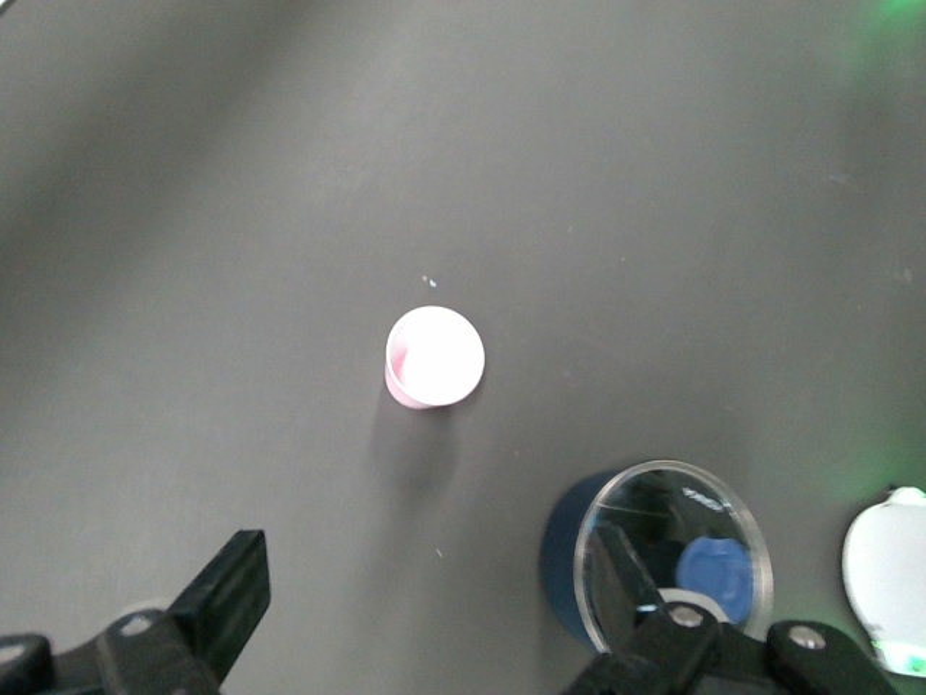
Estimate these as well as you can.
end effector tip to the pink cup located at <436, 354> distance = 32.1 cm
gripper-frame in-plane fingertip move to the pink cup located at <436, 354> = left: 1.7 cm; up: 3.4 cm
